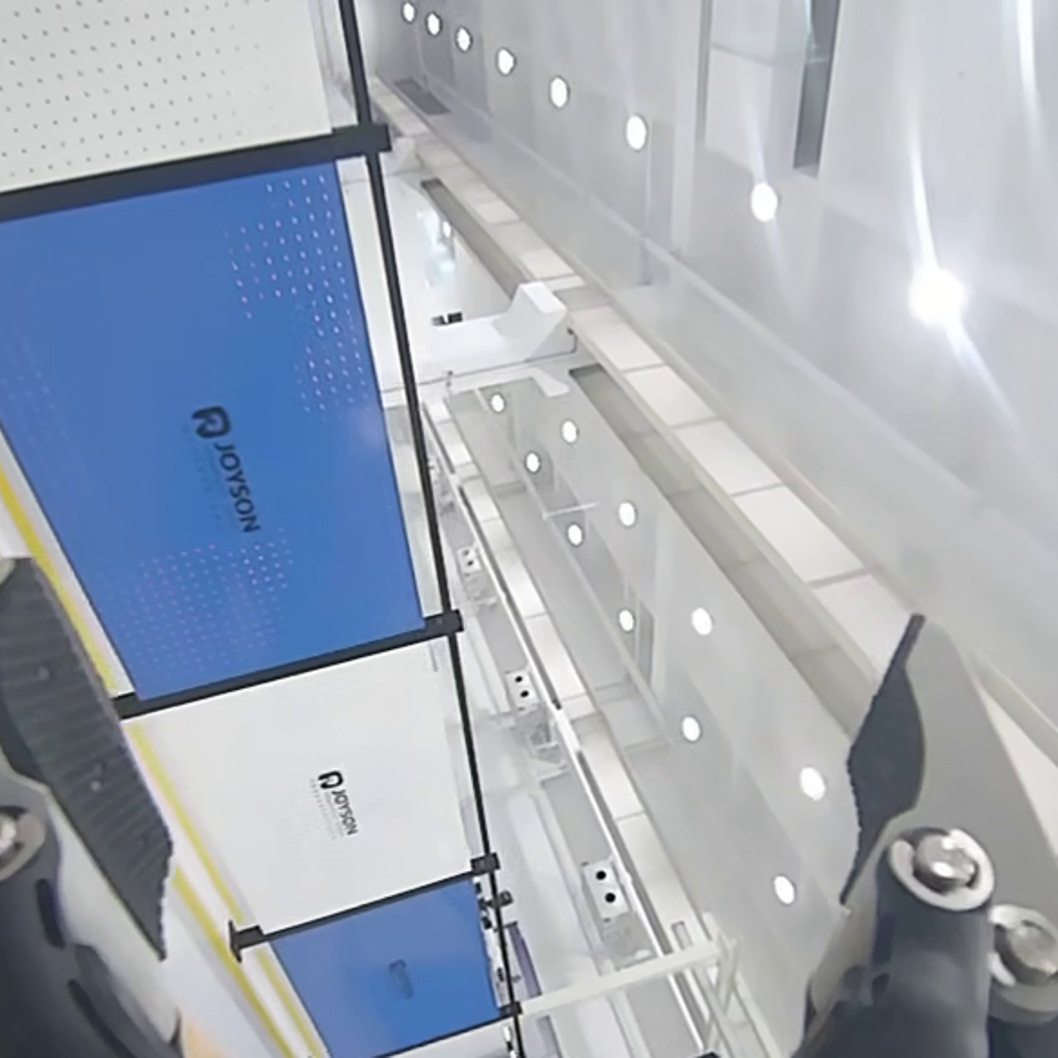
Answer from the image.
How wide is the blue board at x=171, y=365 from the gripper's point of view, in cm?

Roughly 92.5 centimeters.

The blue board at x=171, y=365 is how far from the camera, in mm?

Roughly 2100 millimeters.

